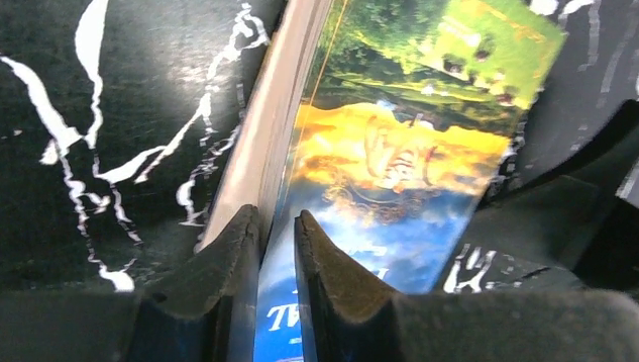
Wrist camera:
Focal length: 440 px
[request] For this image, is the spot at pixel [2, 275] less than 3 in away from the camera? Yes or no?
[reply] No
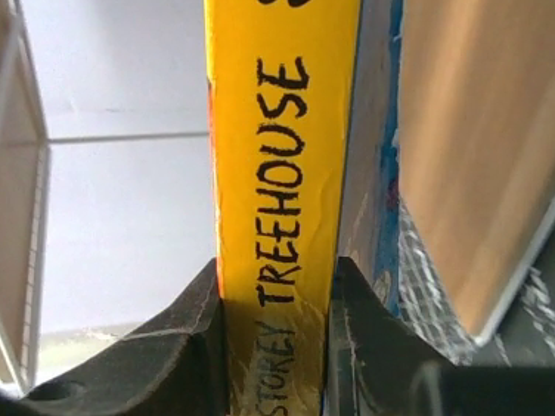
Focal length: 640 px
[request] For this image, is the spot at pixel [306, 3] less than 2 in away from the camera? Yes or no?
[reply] No
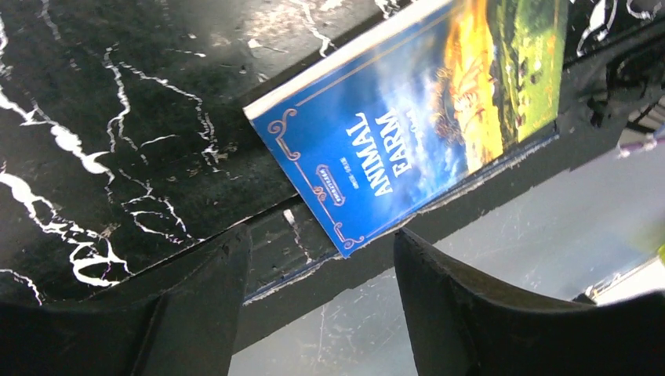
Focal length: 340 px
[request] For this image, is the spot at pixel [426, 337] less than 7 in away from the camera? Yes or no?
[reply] Yes
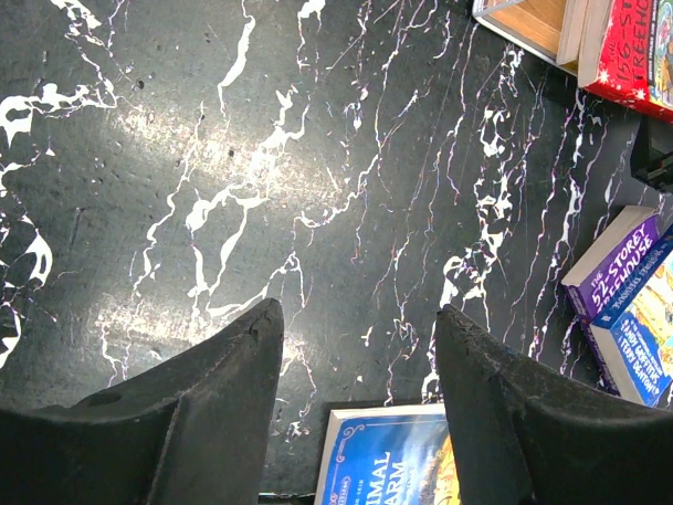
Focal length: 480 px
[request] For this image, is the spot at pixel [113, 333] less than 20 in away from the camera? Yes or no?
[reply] Yes
